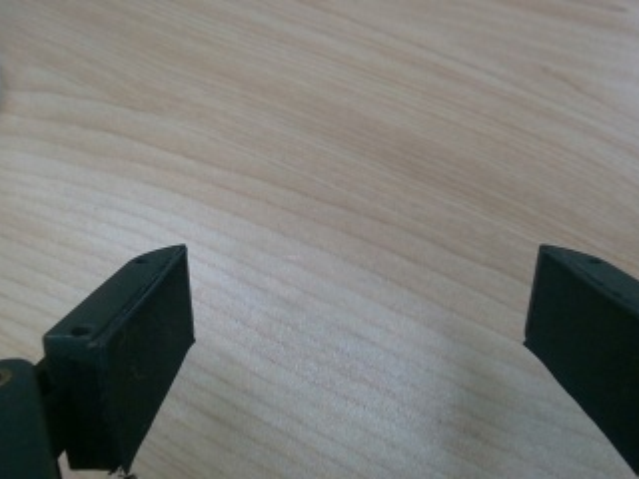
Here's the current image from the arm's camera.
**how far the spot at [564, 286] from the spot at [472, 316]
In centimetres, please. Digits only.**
4.7

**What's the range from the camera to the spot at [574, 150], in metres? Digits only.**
0.154

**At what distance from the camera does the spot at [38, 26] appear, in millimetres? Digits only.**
192

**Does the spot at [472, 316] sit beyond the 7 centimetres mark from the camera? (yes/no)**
yes

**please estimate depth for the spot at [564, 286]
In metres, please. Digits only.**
0.081

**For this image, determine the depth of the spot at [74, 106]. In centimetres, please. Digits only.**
16.9

